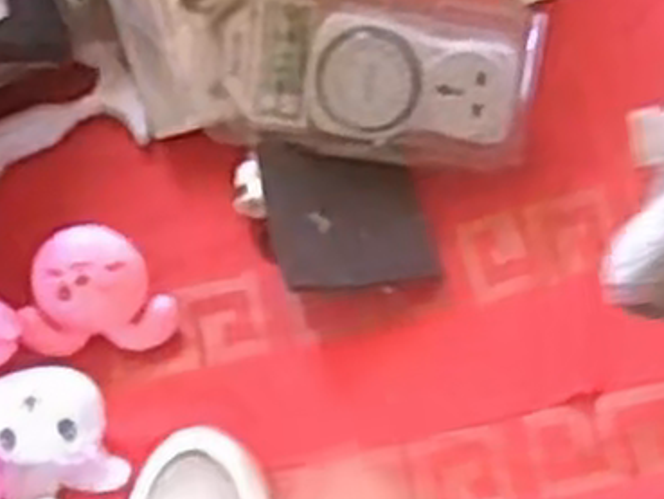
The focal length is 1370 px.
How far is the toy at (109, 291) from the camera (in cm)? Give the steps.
Endpoints: (19, 313), (179, 312)
Real span ≈ 9.4 cm
Span in the image = sqrt((179 - 19)^2 + (313 - 312)^2) = 160 px
Distance from the camera = focal length * real span / span in the image = 1370 * 9.4 / 160 = 80.5 cm
